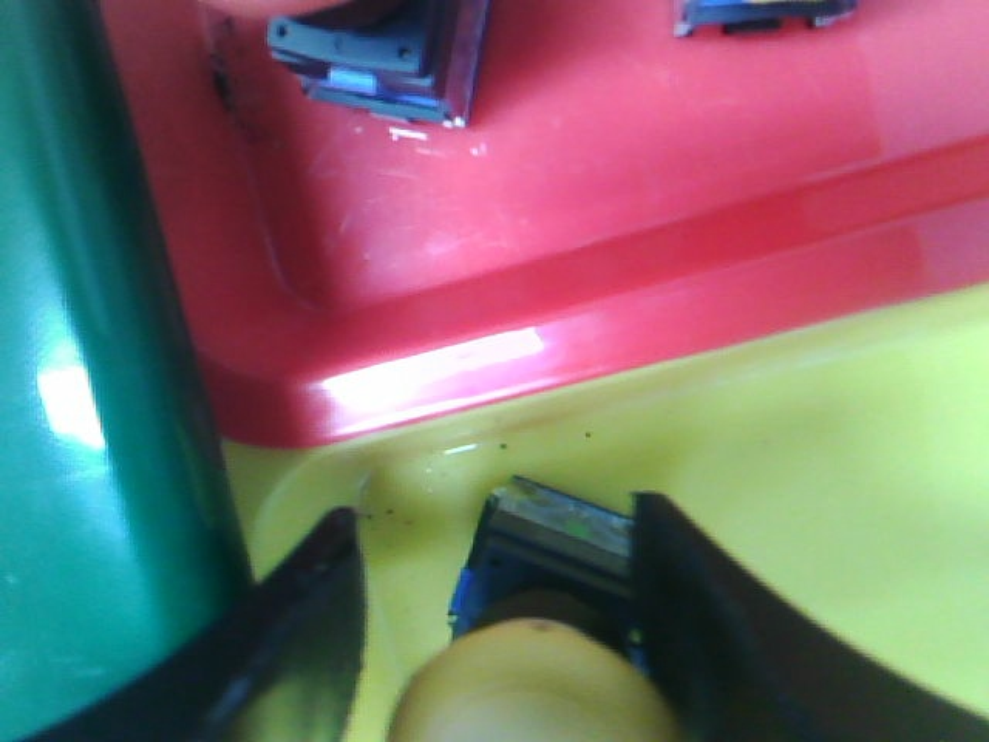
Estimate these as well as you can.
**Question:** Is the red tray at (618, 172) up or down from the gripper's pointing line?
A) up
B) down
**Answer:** A

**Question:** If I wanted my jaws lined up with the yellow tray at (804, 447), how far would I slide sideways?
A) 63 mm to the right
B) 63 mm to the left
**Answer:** A

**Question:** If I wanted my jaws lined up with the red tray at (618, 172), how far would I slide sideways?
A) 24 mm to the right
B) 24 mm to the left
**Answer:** A

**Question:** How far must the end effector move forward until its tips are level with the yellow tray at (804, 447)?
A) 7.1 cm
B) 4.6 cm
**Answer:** B

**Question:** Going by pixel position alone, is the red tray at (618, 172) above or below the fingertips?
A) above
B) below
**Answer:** A

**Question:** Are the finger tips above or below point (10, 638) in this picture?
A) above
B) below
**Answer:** A

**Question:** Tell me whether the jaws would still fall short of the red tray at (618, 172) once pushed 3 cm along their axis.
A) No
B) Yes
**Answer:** B

